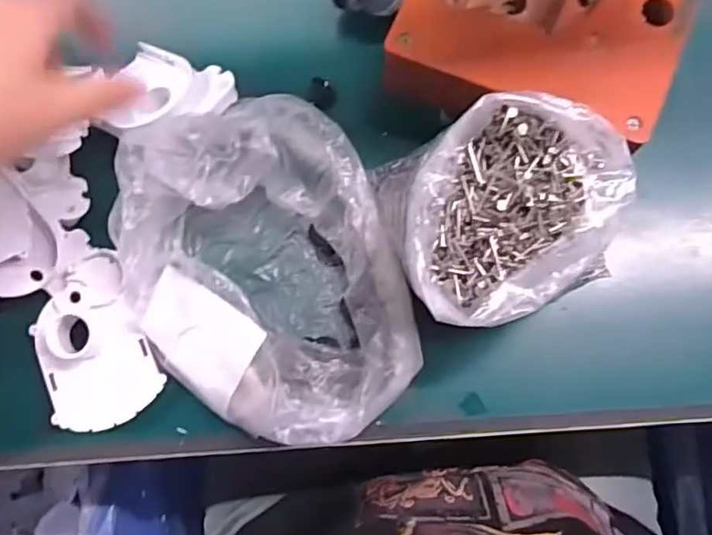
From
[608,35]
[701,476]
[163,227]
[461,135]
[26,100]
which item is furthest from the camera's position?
[701,476]

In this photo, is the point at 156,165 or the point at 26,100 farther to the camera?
the point at 156,165

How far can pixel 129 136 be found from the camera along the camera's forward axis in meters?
0.341

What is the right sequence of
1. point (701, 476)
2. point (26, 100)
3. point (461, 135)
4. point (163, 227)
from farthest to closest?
point (701, 476), point (163, 227), point (461, 135), point (26, 100)

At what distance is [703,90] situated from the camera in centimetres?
40.3

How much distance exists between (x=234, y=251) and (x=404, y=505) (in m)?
0.185

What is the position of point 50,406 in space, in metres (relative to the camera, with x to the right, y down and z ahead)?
(-0.186, 0.084, 0.362)

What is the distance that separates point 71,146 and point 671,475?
0.557m

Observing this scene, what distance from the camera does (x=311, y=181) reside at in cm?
37.0

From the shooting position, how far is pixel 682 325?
37.7 cm

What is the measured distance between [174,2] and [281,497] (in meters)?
0.390

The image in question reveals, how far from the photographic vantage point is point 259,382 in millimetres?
346

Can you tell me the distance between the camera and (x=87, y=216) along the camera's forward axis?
0.386 m

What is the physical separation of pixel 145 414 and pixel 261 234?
13.3cm

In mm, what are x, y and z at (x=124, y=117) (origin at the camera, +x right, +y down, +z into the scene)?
(-146, -94, 383)

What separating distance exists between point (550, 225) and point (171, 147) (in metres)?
0.207

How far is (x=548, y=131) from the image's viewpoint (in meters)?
0.308

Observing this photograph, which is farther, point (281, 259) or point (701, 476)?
point (701, 476)

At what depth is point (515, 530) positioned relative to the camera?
11.18 inches

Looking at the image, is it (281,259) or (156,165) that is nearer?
(156,165)

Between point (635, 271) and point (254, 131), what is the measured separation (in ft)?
0.810

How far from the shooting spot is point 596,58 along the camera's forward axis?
13.13 inches

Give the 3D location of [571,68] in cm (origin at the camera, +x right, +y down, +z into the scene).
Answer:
(11.8, -10.9, 33.4)
